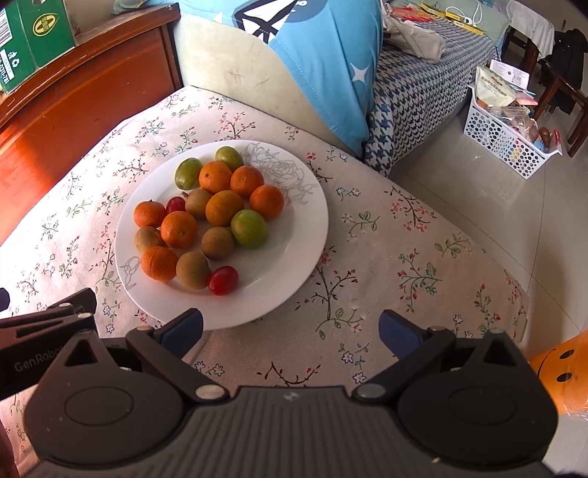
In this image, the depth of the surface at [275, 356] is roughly 0.194 m.
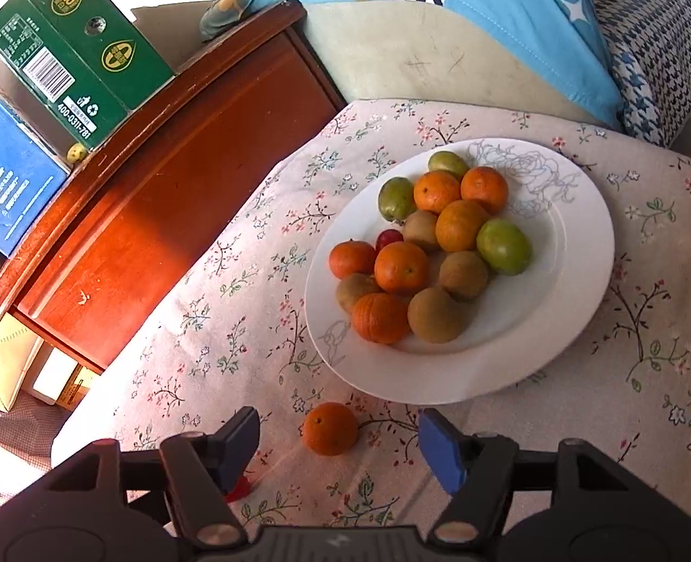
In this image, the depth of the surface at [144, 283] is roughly 0.417 m.
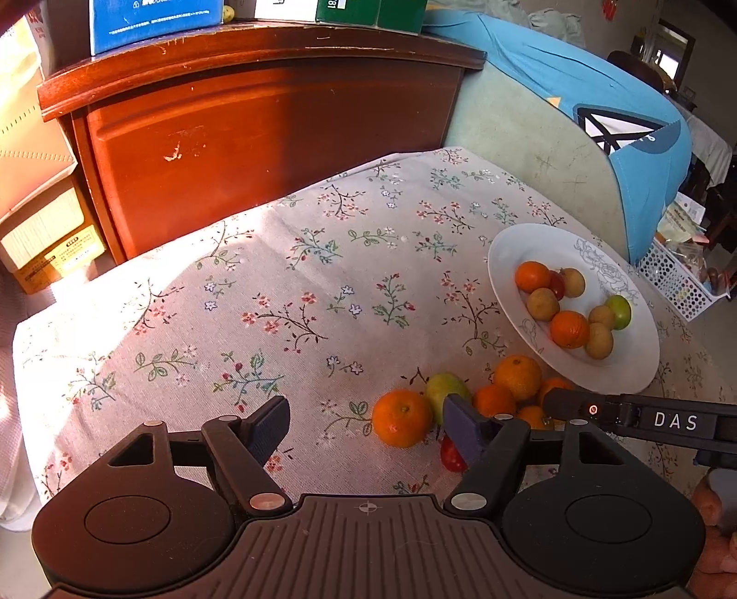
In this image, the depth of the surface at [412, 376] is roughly 0.219 m.
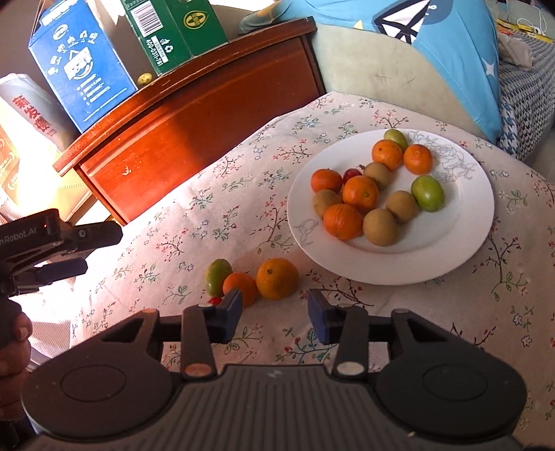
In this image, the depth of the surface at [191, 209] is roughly 0.344 m.
